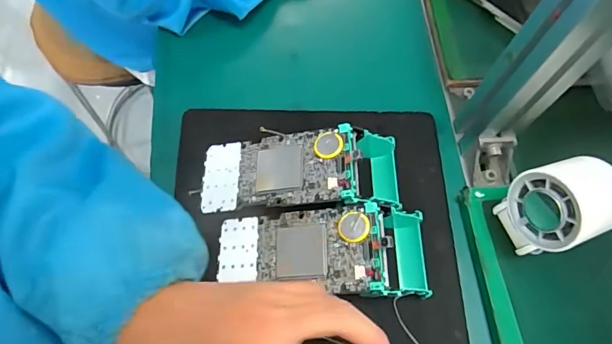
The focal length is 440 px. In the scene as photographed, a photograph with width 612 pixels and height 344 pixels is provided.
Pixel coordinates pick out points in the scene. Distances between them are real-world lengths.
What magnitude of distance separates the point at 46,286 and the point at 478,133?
35.5 centimetres

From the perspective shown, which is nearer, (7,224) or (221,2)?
(7,224)

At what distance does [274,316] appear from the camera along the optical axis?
239mm

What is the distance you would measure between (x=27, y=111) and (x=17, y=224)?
4.27 inches

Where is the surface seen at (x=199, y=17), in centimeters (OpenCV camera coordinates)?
(-12.0, -17.4, 49.7)

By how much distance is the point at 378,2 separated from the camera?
1.775 feet

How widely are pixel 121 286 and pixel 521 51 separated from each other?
1.037ft

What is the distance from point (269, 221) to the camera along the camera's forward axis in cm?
37.1

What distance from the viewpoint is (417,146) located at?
1.378 feet

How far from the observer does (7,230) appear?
0.845 ft

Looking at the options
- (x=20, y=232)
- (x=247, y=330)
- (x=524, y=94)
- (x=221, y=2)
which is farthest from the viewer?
(x=221, y=2)

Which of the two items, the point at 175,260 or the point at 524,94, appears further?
the point at 524,94

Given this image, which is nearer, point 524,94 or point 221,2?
point 524,94

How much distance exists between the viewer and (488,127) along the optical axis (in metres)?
0.39

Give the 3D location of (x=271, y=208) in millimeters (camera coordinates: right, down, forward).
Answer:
(-29, 31, 371)

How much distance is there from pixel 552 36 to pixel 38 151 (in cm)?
36.5

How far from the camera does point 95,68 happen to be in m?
0.78

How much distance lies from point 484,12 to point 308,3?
7.98 inches

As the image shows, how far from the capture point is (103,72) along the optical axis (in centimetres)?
77.7

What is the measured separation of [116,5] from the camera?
451 mm

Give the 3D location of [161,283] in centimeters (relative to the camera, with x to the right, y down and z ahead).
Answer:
(-8.7, 6.7, 26.5)

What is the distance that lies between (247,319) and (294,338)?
0.03 metres

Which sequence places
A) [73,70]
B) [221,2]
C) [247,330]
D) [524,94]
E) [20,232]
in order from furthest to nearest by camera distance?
[73,70], [221,2], [524,94], [20,232], [247,330]
